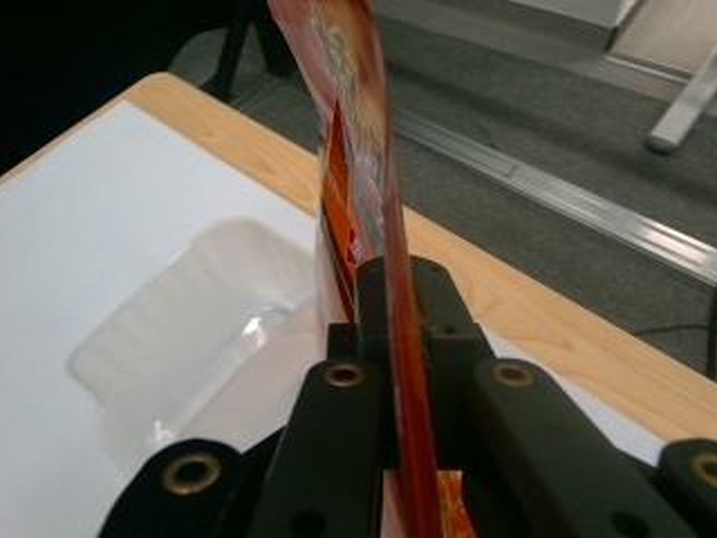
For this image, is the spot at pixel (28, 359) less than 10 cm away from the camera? No
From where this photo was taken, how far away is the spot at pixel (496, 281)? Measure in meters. 0.37 m, roughly.
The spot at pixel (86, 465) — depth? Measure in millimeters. About 307 mm from the camera.
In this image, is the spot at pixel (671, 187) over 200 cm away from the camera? No
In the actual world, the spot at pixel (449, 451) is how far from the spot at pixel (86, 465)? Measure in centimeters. 31 cm
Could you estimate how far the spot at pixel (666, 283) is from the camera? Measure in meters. Depth: 1.05 m.
